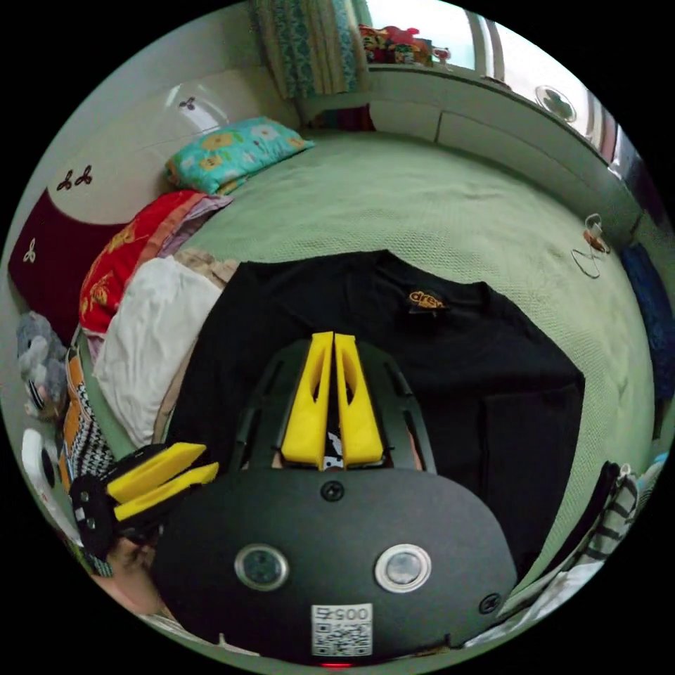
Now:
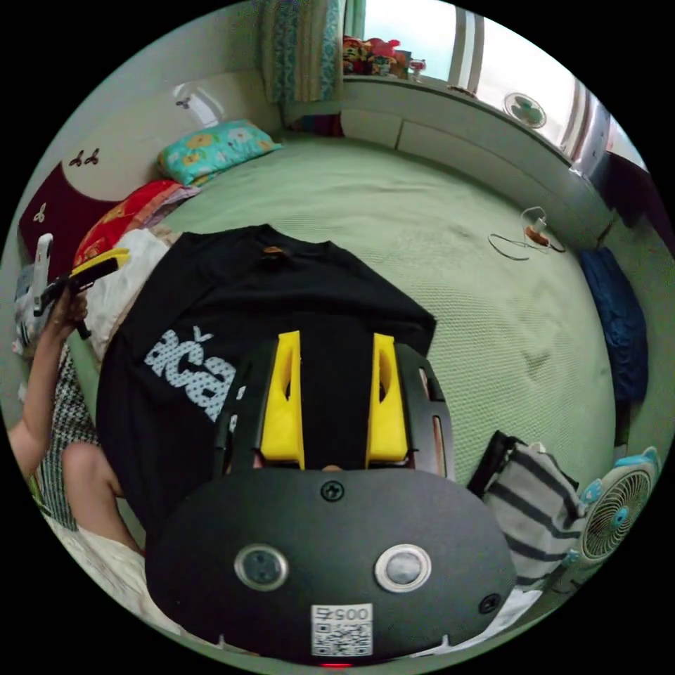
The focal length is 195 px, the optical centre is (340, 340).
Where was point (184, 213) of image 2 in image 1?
[222, 230]
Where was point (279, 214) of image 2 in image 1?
[381, 231]
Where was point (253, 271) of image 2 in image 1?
[402, 333]
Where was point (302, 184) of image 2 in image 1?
[378, 188]
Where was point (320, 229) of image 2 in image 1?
[449, 258]
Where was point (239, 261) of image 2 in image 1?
[368, 314]
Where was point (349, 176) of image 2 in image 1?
[422, 178]
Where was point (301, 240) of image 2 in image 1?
[437, 275]
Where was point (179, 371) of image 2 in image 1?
hidden
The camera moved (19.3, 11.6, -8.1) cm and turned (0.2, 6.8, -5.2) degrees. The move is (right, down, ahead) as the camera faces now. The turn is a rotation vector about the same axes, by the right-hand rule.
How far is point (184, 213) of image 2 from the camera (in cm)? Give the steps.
Same point in image 1: (222, 230)
Lens distortion: too large to triangulate
Estimated depth ≈ 44.8 cm
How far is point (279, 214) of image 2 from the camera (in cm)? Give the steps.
Same point in image 1: (381, 231)
Lens distortion: too large to triangulate
Estimated depth ≈ 39.2 cm
